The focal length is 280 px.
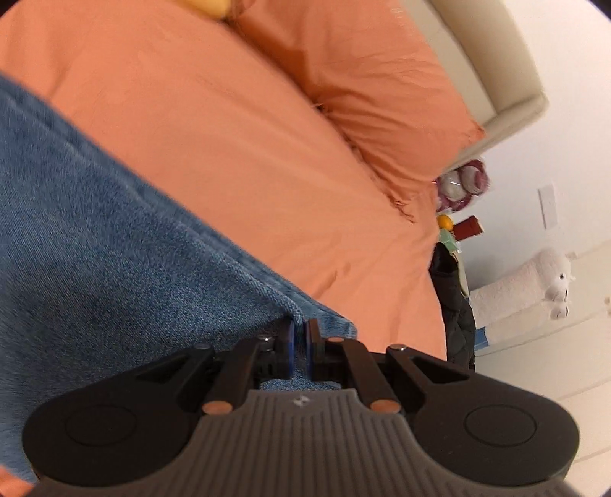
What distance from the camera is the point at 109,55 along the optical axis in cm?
19.2

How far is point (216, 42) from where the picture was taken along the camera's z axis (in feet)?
1.13

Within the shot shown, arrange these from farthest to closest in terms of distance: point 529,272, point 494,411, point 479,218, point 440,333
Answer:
point 479,218, point 529,272, point 440,333, point 494,411

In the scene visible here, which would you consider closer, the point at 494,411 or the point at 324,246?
the point at 494,411

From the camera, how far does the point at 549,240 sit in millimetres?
1198

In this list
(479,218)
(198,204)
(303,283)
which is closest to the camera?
(198,204)

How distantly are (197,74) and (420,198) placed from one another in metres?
0.71

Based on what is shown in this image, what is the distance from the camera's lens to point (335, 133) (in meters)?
0.52

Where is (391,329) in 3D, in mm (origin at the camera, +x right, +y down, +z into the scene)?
(128, 105, 398)

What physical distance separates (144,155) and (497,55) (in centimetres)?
96.7

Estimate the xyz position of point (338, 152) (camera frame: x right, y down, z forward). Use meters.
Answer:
(0.062, -0.192, 0.493)

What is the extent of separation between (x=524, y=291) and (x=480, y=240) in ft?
1.25

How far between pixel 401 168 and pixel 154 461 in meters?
0.65

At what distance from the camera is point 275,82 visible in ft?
1.39

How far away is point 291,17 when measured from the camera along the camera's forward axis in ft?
1.26

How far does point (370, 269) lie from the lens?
0.41m

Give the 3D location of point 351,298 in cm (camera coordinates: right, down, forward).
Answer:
(5.8, 5.0, 34.9)

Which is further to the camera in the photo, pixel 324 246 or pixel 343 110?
pixel 343 110

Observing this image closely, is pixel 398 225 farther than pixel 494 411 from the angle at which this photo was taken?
Yes

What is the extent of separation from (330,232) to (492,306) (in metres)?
1.12

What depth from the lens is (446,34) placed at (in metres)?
0.55

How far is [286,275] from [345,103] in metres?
0.39

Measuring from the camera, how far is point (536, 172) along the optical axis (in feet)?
3.02
